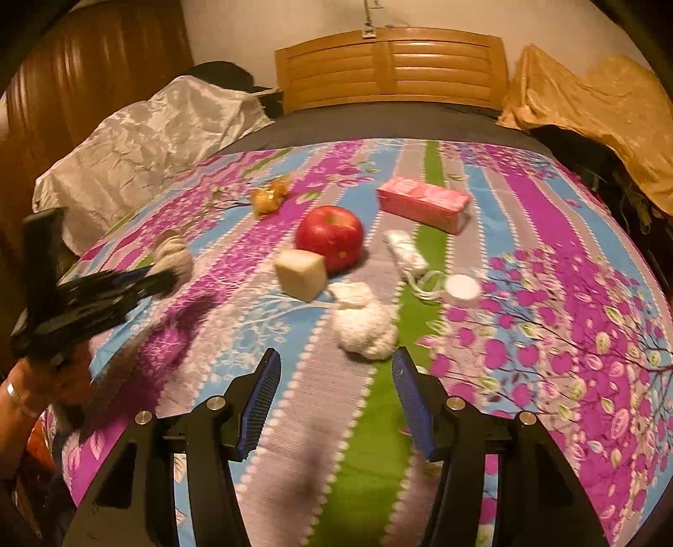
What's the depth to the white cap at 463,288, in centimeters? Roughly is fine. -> 23
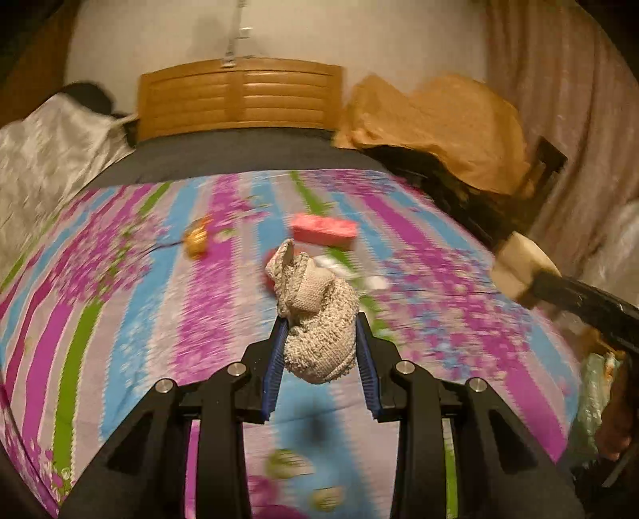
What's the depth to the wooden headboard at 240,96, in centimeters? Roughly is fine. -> 132
